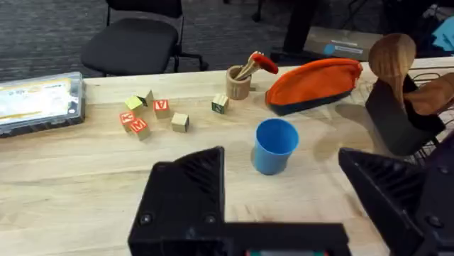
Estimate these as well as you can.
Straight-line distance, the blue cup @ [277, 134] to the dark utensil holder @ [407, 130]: 230 millimetres.
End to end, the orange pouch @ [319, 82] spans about 231 millimetres.
